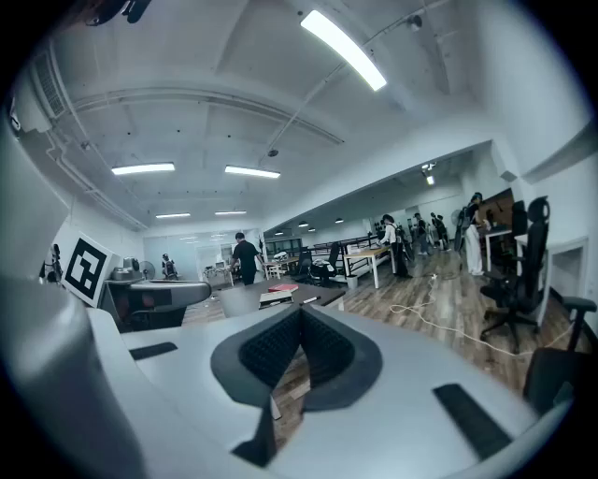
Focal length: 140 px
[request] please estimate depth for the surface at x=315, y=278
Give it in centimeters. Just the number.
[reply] 357
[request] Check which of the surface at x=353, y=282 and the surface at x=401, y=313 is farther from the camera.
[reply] surface at x=353, y=282
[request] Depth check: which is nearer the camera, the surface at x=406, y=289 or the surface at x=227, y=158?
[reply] surface at x=406, y=289
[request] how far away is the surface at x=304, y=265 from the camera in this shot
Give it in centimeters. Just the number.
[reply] 339
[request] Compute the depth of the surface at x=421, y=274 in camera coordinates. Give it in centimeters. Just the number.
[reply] 249
